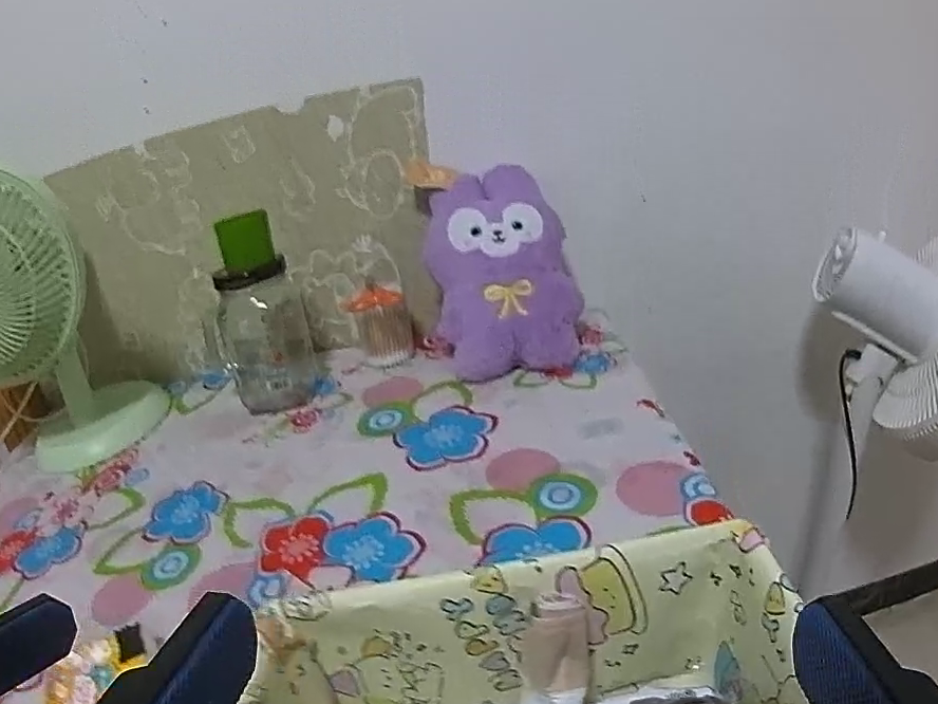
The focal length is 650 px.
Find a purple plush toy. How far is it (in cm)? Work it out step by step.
Position in the image: (495, 236)
Endpoints: (438, 281), (565, 262)
Size in pixels = √((565 − 438)² + (281 − 262)²) = 128 px
Physical size ≈ 12.1 cm
Depth = focal length × physical size / size in pixels = 650 × 12.1 / 128 = 61.4 cm
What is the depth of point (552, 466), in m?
0.465
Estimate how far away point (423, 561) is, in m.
0.389
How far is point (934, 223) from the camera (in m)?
0.739
